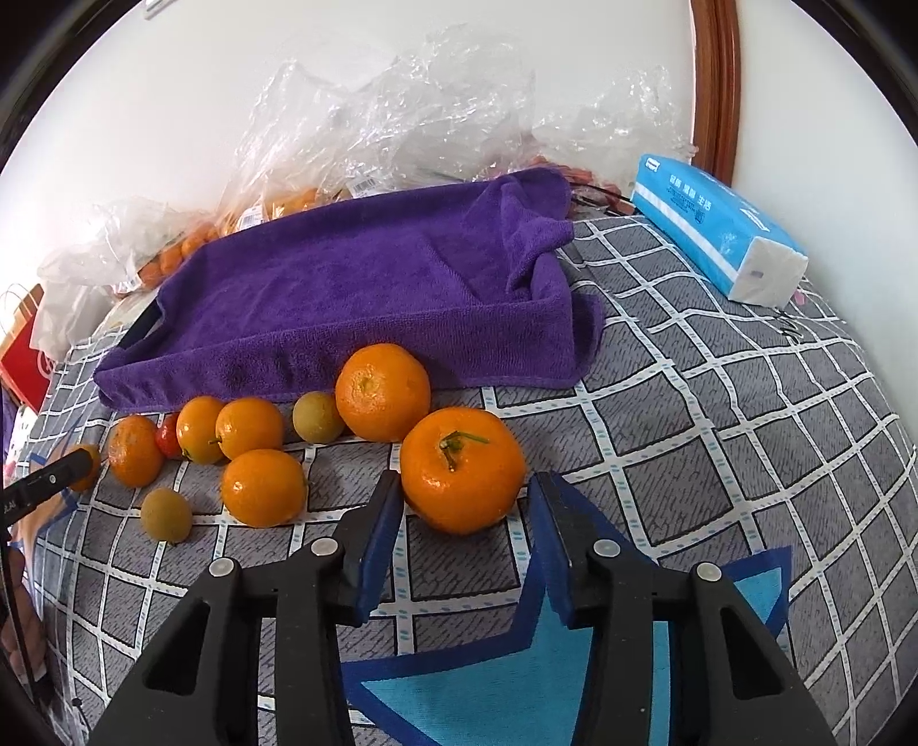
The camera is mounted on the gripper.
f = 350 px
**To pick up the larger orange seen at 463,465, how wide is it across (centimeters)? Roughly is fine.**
4 cm.

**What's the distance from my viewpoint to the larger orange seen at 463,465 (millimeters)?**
104 mm.

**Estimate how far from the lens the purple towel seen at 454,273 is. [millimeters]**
213 mm.

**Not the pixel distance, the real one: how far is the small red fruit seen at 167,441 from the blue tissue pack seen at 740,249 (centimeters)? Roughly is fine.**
35 cm.

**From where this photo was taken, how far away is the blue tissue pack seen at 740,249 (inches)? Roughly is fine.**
6 in.

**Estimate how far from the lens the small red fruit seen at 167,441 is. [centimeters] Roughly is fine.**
13 cm.

